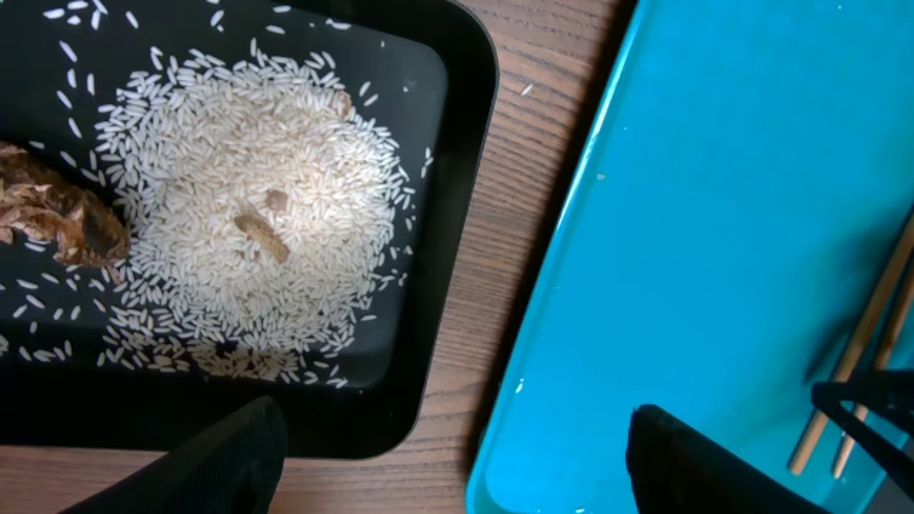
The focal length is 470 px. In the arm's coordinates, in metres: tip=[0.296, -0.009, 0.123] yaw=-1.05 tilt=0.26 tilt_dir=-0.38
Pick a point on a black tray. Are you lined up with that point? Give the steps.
Black tray: at (77, 404)
Going straight down, the gripper lands at: (398, 251)
Gap right in the image ≈ -0.140 m
Gap up in the image ≈ -0.058 m
Image right, in the arm's axes = (cos(yaw), sin(yaw)) = (cos(-1.05), sin(-1.05)) = (0.498, -0.867)
Image up, in the arm's axes = (-sin(yaw), cos(yaw)) = (0.867, 0.498)
Move = gap right × image right + gap up × image up = -0.140 × (0.498, -0.867) + (-0.058) × (0.867, 0.498) = (-0.120, 0.092) m
Target = tip + move = (0.296, -0.009) + (-0.120, 0.092) = (0.176, 0.083) m
Length of the move = √((-0.120)² + 0.092²) = 0.151 m
Lined up (within 0.02 m)? 0.151 ≥ 0.02, so no
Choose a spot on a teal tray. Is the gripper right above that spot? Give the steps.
Teal tray: at (740, 194)
Going straight down, the gripper lands at: (398, 251)
Gap right in the image ≈ 0.184 m
Gap up in the image ≈ 0.022 m
Image right, in the arm's axes = (cos(yaw), sin(yaw)) = (cos(-1.05), sin(-1.05)) = (0.498, -0.867)
Image up, in the arm's axes = (-sin(yaw), cos(yaw)) = (0.867, 0.498)
Move = gap right × image right + gap up × image up = 0.184 × (0.498, -0.867) + 0.022 × (0.867, 0.498) = (0.111, -0.149) m
Target = tip + move = (0.296, -0.009) + (0.111, -0.149) = (0.407, -0.158) m
Length of the move = √(0.111² + (-0.149)²) = 0.186 m
Lined up (within 0.02 m)? 0.186 ≥ 0.02, so no
